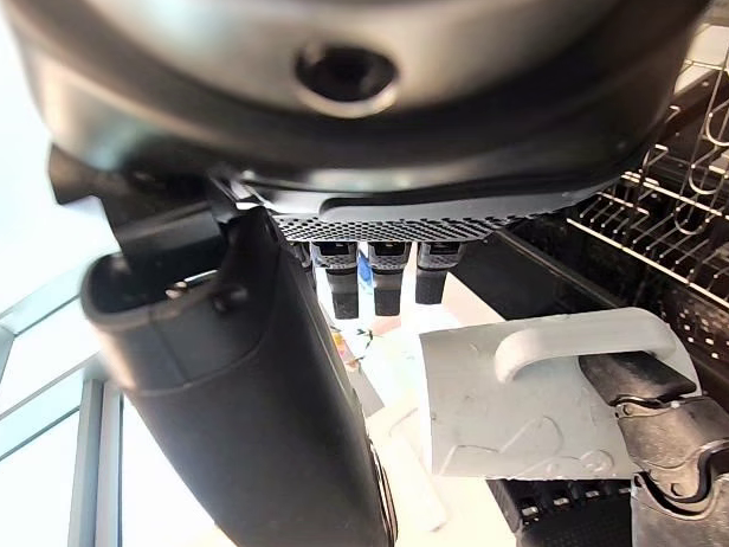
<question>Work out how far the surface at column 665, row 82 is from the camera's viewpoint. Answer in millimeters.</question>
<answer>50 mm.</answer>
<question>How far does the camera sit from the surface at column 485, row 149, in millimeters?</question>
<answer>53 mm.</answer>
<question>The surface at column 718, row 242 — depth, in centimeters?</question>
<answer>43 cm.</answer>
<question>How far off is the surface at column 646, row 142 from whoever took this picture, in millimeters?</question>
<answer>57 mm.</answer>
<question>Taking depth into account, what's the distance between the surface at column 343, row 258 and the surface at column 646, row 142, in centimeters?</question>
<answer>11 cm.</answer>
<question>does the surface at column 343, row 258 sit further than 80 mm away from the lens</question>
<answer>Yep.</answer>
